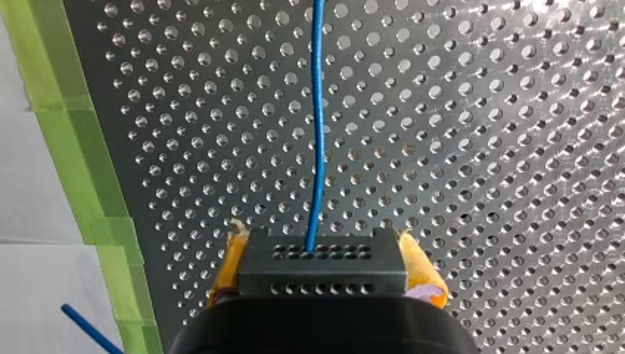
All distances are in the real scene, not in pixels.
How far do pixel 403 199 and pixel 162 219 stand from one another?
199mm

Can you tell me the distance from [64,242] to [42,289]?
66 mm

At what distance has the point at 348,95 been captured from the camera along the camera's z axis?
0.317 metres

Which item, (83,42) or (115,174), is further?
(115,174)

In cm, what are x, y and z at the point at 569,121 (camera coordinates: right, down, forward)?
(17.8, -4.7, 31.2)

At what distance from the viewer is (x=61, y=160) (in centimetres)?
36.2

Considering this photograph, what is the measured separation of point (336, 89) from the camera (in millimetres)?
320

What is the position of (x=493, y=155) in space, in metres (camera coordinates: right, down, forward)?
(0.130, -0.025, 0.323)

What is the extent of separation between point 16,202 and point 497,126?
39.6cm

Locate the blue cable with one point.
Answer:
(317, 126)

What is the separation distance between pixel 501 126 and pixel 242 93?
0.613 feet

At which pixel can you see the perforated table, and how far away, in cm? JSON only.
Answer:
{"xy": [479, 148], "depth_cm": 32.2}

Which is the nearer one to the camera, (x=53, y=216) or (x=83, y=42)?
(x=83, y=42)

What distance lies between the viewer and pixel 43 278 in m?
0.415

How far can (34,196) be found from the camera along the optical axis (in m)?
0.380

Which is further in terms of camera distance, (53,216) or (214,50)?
(53,216)

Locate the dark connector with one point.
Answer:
[322,264]

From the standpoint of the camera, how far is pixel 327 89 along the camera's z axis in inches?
12.48

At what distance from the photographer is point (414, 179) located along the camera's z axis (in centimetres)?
33.7

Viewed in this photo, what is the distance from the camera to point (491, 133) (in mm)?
317
